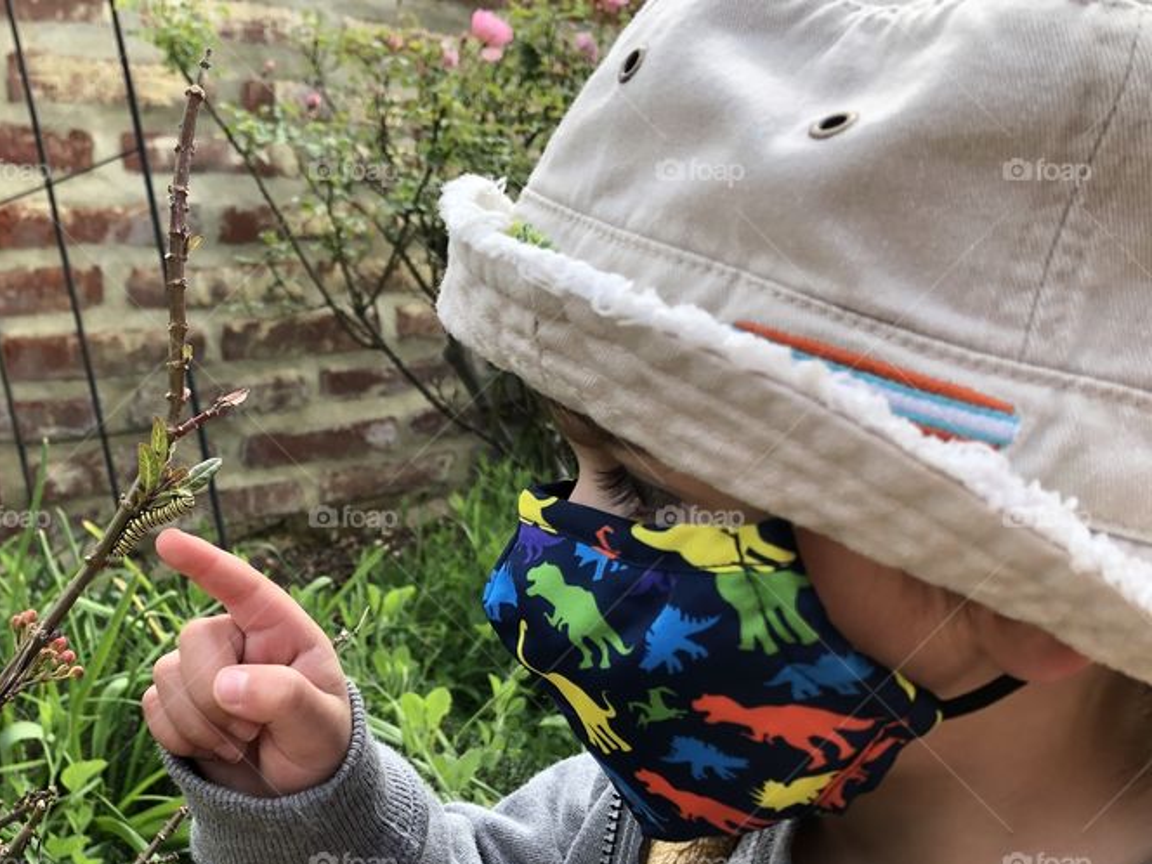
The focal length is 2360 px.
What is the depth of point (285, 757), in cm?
67.4
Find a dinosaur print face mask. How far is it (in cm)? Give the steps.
Position in the image: (701, 668)
Edges: (498, 559), (889, 767)
Size in pixels = sqrt((889 - 498)**2 + (767 - 559)**2) = 443 px
Actual size ~ 11.5 cm
Distance from the camera = focal length * actual size / size in pixels = 2360 * 11.5 / 443 = 61.3 cm
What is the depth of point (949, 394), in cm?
54.6
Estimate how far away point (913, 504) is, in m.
0.545
